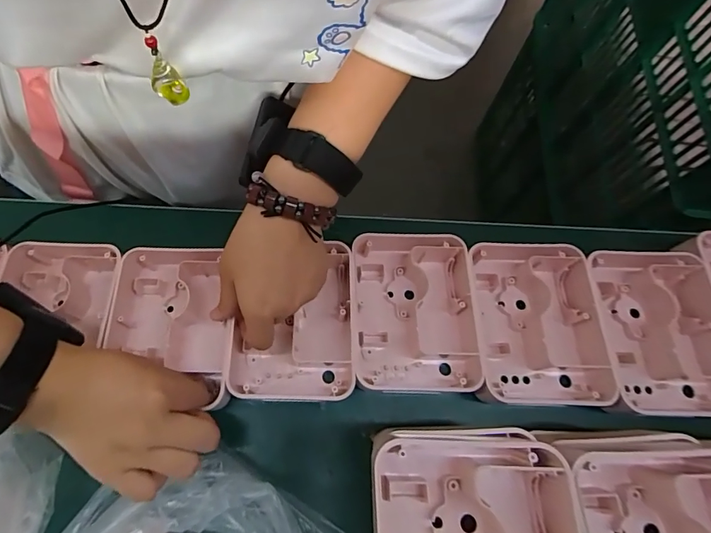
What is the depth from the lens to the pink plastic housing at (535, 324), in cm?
35.7
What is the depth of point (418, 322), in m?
0.341
